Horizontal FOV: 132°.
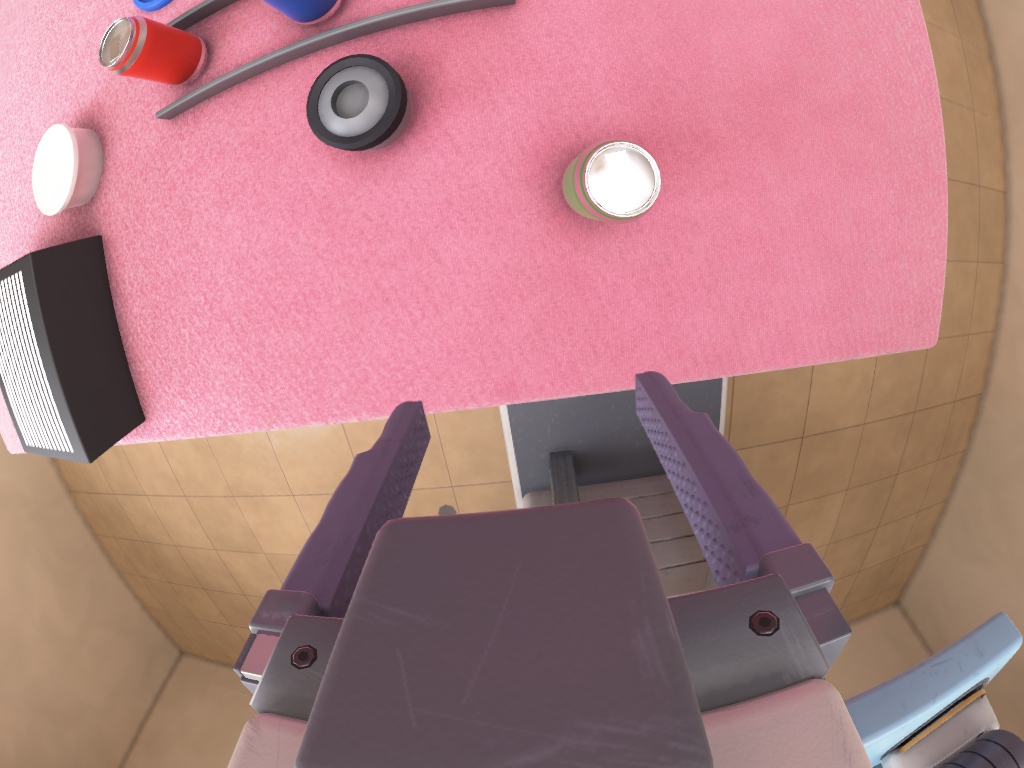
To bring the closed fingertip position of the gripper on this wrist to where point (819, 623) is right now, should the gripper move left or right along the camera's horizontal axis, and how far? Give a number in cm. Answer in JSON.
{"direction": "right", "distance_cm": 4.4}

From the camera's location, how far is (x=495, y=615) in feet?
0.12

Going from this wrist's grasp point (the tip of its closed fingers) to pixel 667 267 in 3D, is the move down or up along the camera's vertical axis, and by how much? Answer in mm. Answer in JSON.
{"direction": "up", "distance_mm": 116}

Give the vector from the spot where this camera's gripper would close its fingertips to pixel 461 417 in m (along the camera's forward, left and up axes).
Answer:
(1.113, 0.154, -0.089)

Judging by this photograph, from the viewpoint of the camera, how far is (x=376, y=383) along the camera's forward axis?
1.427 feet

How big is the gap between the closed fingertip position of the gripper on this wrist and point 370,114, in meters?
0.26

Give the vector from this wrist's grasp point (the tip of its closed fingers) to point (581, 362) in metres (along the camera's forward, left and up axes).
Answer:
(0.252, -0.060, 0.029)

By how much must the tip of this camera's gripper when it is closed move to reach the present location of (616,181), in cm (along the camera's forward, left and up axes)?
(8.0, -5.7, 13.3)

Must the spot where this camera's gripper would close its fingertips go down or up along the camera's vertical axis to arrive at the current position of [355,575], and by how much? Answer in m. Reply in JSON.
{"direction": "down", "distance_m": 0.035}

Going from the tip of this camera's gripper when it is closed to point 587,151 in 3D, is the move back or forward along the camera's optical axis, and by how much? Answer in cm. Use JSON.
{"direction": "forward", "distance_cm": 8.2}

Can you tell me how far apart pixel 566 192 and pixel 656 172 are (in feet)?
0.30

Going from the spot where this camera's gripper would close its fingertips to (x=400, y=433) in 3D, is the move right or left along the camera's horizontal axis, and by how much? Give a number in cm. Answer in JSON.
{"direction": "left", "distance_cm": 4.4}

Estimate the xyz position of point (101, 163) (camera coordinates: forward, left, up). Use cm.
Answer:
(32.7, 50.2, 27.0)

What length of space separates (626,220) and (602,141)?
0.177 feet

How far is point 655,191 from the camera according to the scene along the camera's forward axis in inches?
9.86

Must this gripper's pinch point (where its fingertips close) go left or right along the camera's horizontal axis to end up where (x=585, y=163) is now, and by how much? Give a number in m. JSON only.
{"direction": "right", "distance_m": 0.039}

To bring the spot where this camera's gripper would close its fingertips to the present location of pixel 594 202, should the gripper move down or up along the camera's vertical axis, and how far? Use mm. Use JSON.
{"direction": "up", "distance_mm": 120}

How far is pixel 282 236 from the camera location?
0.38 meters

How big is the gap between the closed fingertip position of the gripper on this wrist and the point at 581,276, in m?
0.25

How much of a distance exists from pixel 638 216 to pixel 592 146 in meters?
0.05
